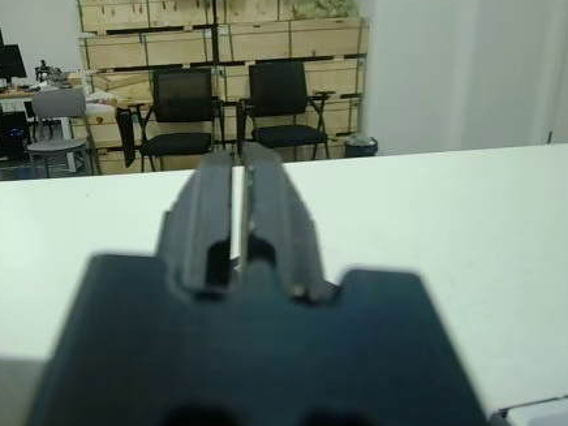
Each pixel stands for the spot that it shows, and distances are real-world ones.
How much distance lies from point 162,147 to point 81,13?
4.014ft

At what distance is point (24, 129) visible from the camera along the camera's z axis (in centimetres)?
284.4

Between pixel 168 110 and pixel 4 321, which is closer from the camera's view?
pixel 4 321

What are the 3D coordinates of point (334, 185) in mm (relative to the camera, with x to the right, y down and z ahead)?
(75, -42, 595)

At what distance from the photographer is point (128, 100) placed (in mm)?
2577

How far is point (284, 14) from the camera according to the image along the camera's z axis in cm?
261.9

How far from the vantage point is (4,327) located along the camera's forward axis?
0.294 m

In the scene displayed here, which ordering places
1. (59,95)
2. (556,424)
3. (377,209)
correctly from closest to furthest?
(556,424) < (377,209) < (59,95)

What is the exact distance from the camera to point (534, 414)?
233mm

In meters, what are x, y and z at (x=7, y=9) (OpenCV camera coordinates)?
(-2.710, -2.003, 3.339)

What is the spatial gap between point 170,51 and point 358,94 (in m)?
1.378

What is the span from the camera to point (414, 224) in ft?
1.536

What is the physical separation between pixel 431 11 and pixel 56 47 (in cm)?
338.2

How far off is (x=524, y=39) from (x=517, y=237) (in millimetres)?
2528

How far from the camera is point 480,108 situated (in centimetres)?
259.8

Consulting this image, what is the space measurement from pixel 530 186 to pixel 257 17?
2.431m

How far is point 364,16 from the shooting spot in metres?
2.527

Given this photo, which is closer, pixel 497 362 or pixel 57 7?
pixel 497 362

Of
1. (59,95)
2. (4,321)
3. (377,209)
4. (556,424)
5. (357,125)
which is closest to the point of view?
(556,424)

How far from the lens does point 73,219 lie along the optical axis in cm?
48.6

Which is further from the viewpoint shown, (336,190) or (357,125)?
(357,125)

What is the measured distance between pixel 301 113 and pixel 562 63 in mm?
1476

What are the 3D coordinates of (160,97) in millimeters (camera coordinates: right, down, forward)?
(-773, -733, 2313)
